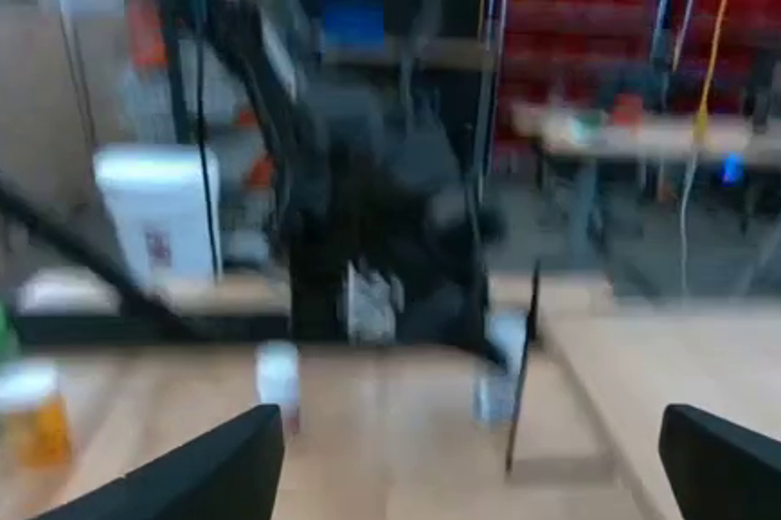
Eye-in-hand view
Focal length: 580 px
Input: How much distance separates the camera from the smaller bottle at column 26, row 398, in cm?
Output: That's 41.0 cm.
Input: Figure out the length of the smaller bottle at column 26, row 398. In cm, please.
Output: It's 7.7 cm long.
